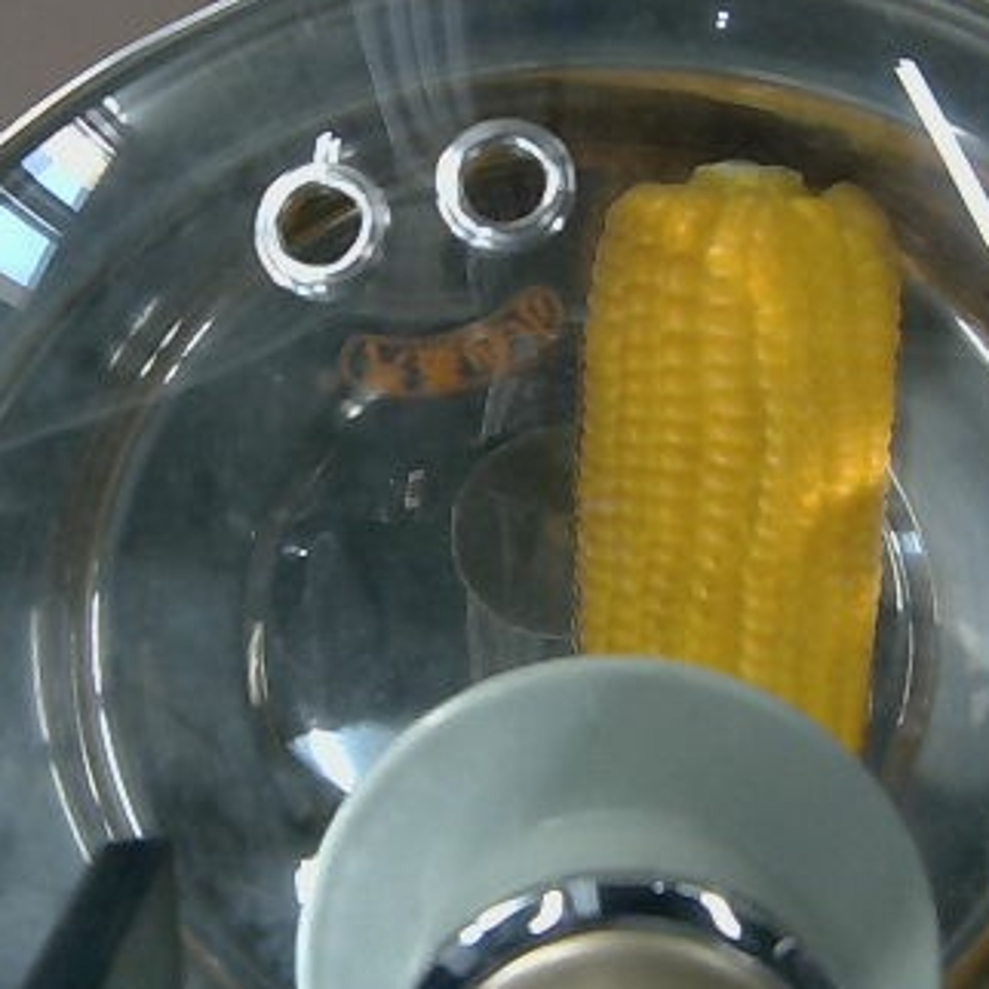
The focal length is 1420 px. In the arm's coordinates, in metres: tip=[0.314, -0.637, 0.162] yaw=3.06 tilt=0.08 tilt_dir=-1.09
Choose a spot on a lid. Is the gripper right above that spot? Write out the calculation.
Lid: at (170, 474)
Going straight down, the gripper lands at: (603, 858)
Offset right in the image ≈ -0.074 m
Offset up in the image ≈ 0.033 m
Image right, in the arm's axes = (cos(yaw), sin(yaw)) = (cos(3.06), sin(3.06)) = (-0.997, 0.082)
Image up, in the arm's axes = (-sin(yaw), cos(yaw)) = (-0.082, -0.997)
Move = offset right × image right + offset up × image up = -0.074 × (-0.997, 0.082) + 0.033 × (-0.082, -0.997) = (0.071, -0.039) m
New position = tip + move = (0.314, -0.637) + (0.071, -0.039) = (0.385, -0.676) m
Length of the move = √(0.071² + (-0.039)²) = 0.081 m
Lined up (within 0.02 m)? 0.081 ≥ 0.02, so no
